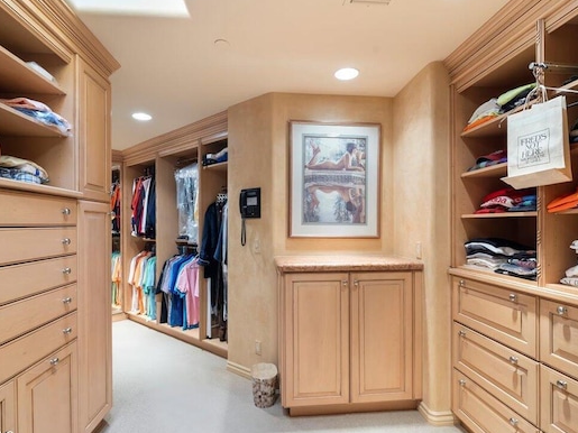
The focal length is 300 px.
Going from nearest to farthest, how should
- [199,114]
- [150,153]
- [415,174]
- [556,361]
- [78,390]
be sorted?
1. [556,361]
2. [78,390]
3. [415,174]
4. [199,114]
5. [150,153]

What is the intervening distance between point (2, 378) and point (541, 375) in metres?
2.29

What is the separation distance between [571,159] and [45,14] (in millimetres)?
2535

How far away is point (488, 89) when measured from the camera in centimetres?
195

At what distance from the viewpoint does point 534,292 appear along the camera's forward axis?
4.40 ft

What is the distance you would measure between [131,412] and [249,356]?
93 centimetres

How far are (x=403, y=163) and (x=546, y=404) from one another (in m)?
1.64

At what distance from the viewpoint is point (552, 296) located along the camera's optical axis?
1.26 meters

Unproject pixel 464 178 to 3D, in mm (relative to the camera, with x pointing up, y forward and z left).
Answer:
(247, 1952, -1158)

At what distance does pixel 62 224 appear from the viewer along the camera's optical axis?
1507mm

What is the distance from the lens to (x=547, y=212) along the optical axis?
135cm

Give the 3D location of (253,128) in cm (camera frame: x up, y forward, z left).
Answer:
(76, 257, 31)

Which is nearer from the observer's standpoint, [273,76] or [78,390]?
[78,390]

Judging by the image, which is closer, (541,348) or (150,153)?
(541,348)

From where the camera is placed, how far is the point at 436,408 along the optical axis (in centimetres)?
196

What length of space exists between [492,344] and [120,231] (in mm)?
4396

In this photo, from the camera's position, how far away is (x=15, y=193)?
1224 millimetres

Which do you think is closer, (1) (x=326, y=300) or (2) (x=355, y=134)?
(1) (x=326, y=300)

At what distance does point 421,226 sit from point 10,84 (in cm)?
251

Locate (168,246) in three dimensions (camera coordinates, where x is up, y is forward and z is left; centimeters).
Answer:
(-38, 381, 153)

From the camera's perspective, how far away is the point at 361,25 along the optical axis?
1.60 metres

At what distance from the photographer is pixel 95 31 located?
1.66 meters

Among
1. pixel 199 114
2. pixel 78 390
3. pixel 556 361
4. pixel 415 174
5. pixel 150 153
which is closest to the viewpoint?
pixel 556 361
